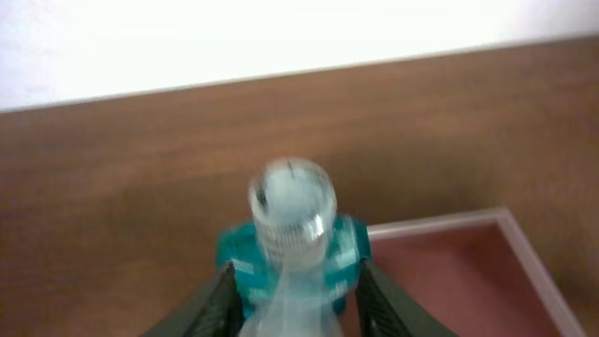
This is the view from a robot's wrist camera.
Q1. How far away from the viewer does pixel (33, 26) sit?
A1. 30.8cm

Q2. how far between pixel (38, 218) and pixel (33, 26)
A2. 19.5cm

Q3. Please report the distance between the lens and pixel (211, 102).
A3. 38.8cm

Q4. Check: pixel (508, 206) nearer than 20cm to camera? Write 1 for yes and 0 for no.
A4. 0

